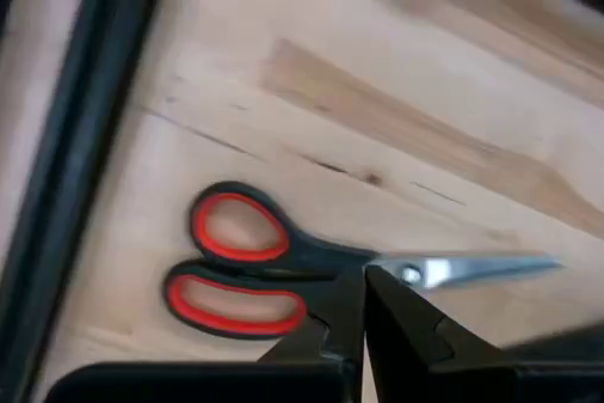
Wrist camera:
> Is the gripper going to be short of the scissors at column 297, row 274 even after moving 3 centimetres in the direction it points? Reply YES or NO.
YES
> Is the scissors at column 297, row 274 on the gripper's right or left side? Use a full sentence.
With respect to the fingers, the scissors at column 297, row 274 is located on the left.
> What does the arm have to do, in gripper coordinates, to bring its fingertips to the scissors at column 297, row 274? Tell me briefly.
Move 2.8 centimetres left, 3.2 centimetres down and 6.7 centimetres forward.
